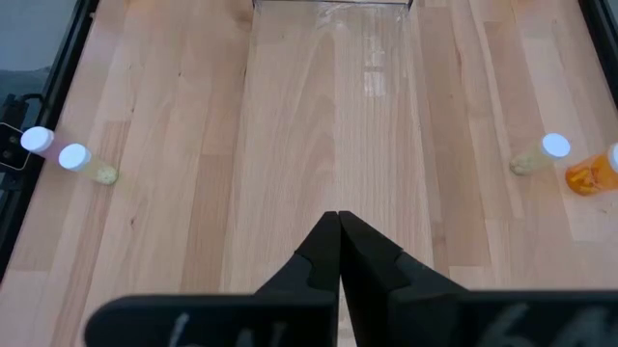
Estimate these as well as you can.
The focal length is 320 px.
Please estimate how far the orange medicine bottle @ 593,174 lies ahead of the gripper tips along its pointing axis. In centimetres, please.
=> 22 centimeters
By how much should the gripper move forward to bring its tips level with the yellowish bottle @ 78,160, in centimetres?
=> 20 centimeters
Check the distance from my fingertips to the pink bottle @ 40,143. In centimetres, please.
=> 35 centimeters
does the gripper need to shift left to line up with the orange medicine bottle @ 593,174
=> No
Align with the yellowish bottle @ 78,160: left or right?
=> Left
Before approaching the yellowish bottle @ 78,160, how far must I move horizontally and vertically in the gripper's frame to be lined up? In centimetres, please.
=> 24 centimeters left, 4 centimeters down
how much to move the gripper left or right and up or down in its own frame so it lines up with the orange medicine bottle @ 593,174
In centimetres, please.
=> 29 centimeters right, 6 centimeters down
